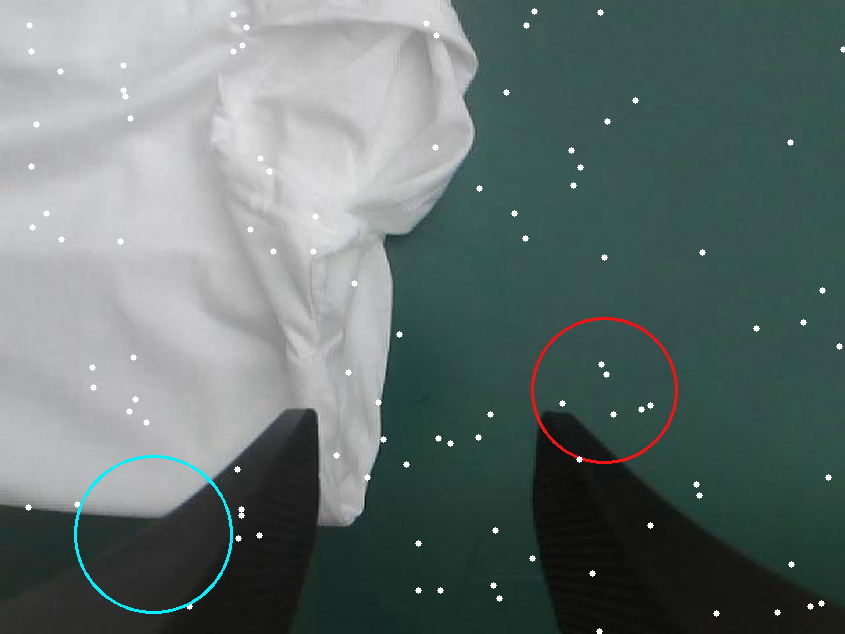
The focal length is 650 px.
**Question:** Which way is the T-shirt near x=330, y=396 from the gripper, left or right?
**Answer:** left

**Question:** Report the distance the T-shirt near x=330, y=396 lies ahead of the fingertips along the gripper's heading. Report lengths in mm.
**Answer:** about 153 mm

